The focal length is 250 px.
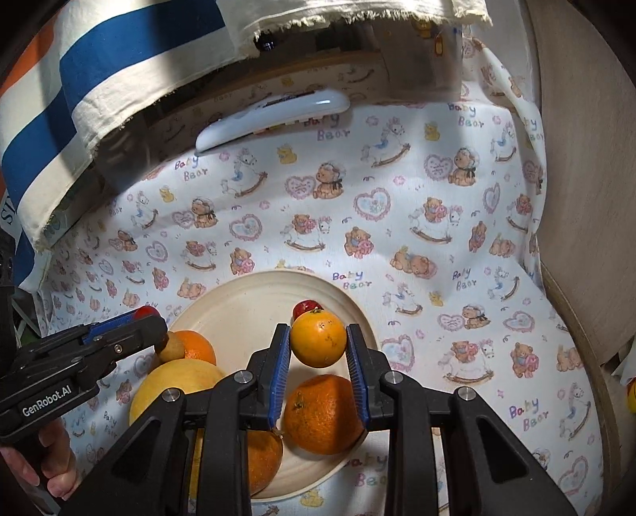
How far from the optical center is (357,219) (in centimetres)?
23.6

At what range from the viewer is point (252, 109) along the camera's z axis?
166mm

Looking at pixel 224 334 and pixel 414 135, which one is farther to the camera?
pixel 224 334

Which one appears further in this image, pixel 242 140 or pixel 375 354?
pixel 242 140

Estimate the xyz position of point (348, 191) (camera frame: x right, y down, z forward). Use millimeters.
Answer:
(28, -72, 220)

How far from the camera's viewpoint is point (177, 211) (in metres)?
0.222

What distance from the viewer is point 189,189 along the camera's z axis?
0.676ft

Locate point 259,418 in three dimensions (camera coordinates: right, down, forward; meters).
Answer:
(-0.018, 0.047, 0.064)

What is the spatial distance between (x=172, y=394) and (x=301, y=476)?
0.101 metres

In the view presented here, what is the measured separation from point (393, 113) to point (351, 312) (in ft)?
0.551

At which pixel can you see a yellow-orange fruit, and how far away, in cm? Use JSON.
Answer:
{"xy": [318, 337], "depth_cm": 10.5}

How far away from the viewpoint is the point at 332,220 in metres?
0.239

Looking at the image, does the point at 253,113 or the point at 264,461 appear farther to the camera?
the point at 253,113

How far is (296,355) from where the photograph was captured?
0.112 m

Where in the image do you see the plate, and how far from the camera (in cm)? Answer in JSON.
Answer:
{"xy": [238, 301], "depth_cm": 22.6}

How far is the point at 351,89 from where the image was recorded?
0.229 m

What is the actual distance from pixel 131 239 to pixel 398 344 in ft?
1.056

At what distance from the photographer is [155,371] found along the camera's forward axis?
98 mm

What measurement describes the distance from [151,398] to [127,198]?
23.5 cm

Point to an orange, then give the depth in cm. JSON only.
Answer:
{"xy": [321, 412], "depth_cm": 10.8}
